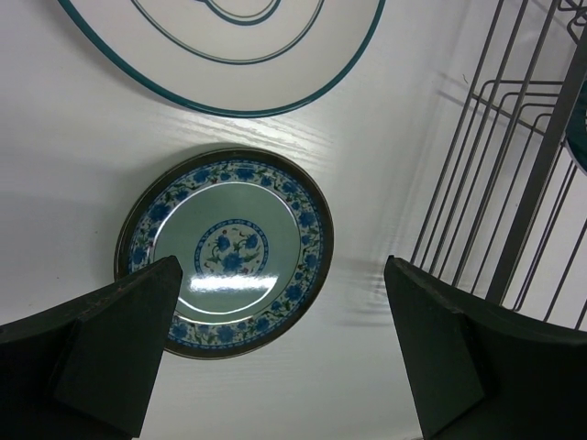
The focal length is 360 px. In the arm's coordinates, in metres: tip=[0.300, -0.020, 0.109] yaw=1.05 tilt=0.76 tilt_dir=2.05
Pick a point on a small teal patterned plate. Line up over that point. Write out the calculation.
Small teal patterned plate: at (224, 252)
Where the gripper would land: (215, 215)
Offset right in the image ≈ 0.006 m
Offset up in the image ≈ -0.028 m
Image right, in the arm's axes = (cos(yaw), sin(yaw)) = (cos(1.05), sin(1.05)) = (0.498, 0.867)
Image up, in the arm's axes = (-sin(yaw), cos(yaw)) = (-0.867, 0.498)
Move = offset right · image right + offset up · image up = 0.006 · (0.498, 0.867) + (-0.028) · (-0.867, 0.498) = (0.027, -0.009) m
Target = tip + move = (0.300, -0.020) + (0.027, -0.009) = (0.327, -0.029) m
Length of the move = √(0.027² + (-0.009)²) = 0.028 m
Lined up already (within 0.02 m)? 0.028 ≥ 0.02, so no
